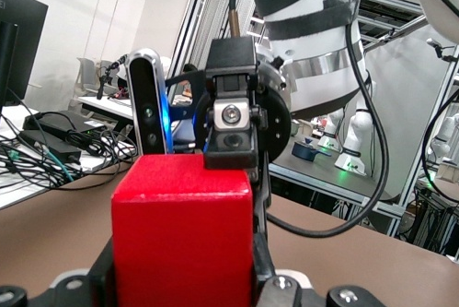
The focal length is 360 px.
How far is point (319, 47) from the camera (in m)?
0.366
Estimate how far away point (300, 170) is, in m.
2.137
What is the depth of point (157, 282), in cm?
11.9
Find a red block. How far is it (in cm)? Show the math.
Position in the image: (181, 214)
Edge pixels: (113, 236), (251, 236)
Apparent size = 251 - 113 = 138 px
Physical size: about 4.5 cm
Distance from the camera = focal length * physical size / apparent size = 360 * 4.5 / 138 = 11.7 cm
